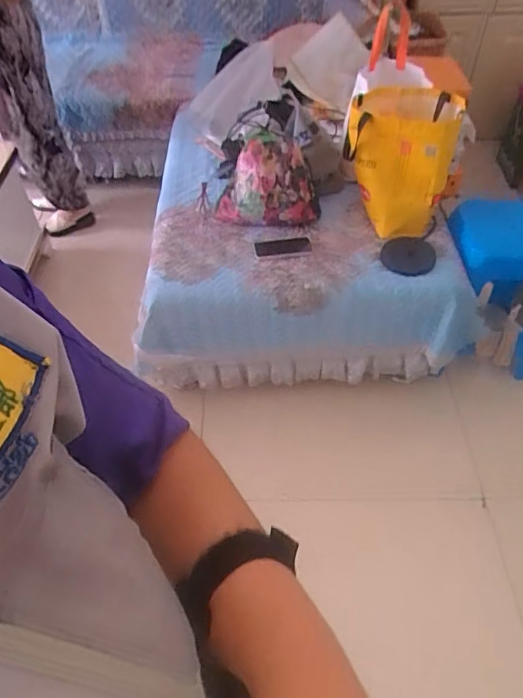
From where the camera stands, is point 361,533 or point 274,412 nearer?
point 361,533

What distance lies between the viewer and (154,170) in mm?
2420

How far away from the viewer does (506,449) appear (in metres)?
1.480

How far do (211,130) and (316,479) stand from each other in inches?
50.31

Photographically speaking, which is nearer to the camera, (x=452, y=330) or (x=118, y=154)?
(x=452, y=330)

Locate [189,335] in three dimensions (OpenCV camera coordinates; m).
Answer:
(-0.199, -0.038, 1.436)

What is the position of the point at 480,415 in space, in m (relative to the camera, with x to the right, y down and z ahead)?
(0.649, 0.196, 1.533)

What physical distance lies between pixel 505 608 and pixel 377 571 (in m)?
0.324

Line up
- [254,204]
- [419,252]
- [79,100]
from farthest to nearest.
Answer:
[79,100], [254,204], [419,252]

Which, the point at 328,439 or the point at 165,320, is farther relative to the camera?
the point at 328,439

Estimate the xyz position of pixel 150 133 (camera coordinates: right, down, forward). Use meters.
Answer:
(-0.501, -0.976, 2.343)

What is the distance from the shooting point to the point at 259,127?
1.833 meters

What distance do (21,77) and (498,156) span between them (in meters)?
1.973

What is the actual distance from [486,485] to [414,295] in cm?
54.6

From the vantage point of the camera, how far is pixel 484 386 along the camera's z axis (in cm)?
160.9

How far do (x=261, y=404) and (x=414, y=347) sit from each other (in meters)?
0.503

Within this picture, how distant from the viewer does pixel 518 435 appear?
151.9cm

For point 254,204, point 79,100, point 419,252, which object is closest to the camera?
point 419,252

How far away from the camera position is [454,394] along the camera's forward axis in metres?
1.500

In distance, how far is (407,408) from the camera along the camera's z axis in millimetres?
1545

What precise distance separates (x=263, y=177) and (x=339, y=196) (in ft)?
0.847

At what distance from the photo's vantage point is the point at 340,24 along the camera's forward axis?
6.455 feet

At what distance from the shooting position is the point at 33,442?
0.194m
